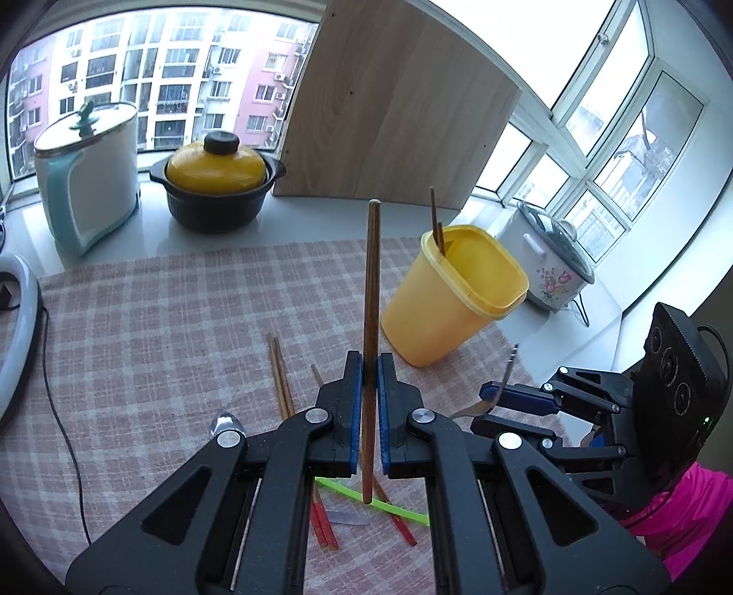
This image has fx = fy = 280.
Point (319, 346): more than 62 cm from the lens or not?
no
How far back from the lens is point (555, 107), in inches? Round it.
roughly 29 in
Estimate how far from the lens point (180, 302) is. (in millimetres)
roughly 264 mm
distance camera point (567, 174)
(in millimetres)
roughly 1241 mm
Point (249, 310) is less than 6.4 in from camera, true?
no
